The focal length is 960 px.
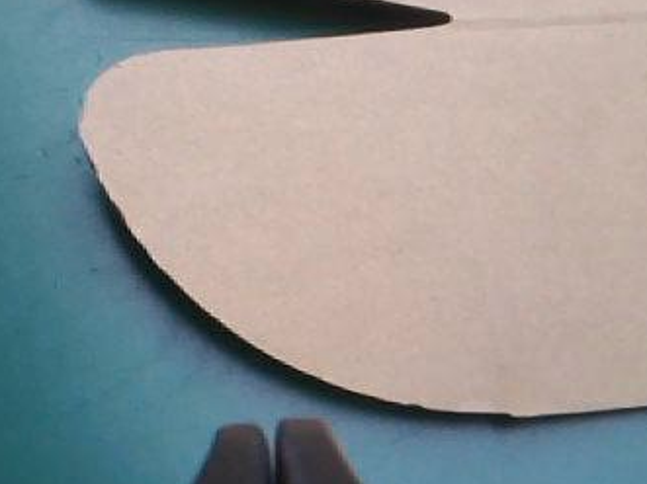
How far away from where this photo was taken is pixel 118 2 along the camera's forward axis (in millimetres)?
249

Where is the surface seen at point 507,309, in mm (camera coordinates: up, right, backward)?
(-16, 43, -233)

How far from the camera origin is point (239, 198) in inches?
9.22

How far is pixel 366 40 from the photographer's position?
253 mm

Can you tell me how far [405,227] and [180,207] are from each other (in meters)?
0.055

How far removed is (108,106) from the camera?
23.8 centimetres

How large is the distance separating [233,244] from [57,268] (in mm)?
42

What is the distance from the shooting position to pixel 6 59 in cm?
23.9

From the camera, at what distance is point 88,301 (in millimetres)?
221

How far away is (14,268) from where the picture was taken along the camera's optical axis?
22.1cm

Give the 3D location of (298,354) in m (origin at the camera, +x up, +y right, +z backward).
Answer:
(-0.026, -0.006, -0.222)

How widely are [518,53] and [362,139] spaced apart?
5.0 centimetres

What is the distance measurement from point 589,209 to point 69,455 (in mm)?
138

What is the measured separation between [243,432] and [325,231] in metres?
0.125

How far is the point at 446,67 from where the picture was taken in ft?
0.833

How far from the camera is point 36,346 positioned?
0.215 meters

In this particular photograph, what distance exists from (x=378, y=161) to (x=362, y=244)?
0.075 ft

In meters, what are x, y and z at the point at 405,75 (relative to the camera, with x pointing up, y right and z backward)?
(0.043, 0.021, -0.252)
